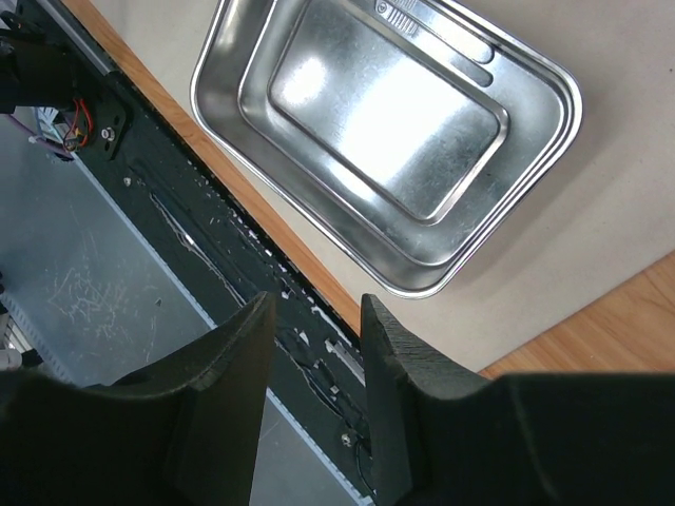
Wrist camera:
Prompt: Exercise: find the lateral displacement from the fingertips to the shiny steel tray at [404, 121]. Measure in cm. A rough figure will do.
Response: 5cm to the right

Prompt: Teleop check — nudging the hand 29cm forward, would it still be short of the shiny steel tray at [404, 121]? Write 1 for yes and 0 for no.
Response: 0

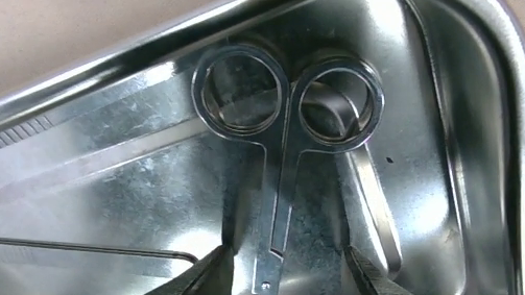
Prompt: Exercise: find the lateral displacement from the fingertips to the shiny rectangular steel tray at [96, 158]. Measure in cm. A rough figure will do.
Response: 6cm to the left

